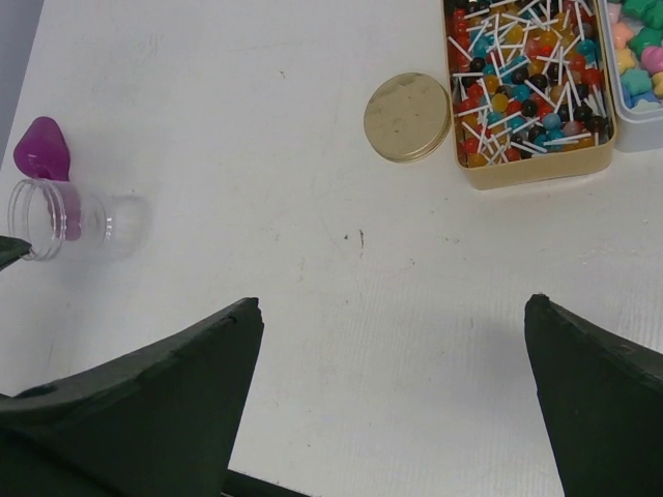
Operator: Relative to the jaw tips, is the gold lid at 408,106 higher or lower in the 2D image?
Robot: higher
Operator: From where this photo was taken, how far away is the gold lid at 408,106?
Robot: 40.7 cm
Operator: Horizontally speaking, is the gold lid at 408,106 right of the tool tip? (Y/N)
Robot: Y
